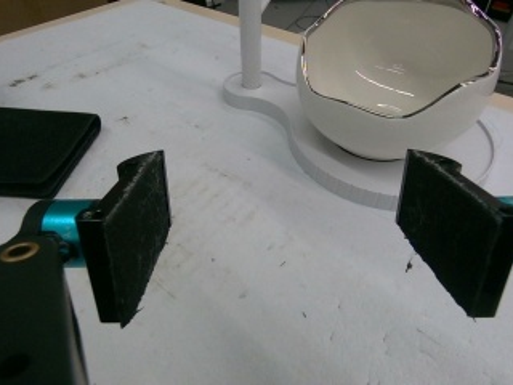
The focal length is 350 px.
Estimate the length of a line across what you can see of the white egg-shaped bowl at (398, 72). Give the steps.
Real size ≈ 12.2 cm
Edges: (297, 80), (496, 80)
Apparent size = 496 - 297 = 199 px
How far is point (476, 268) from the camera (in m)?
0.080
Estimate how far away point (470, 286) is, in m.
0.082
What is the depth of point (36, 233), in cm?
8.1
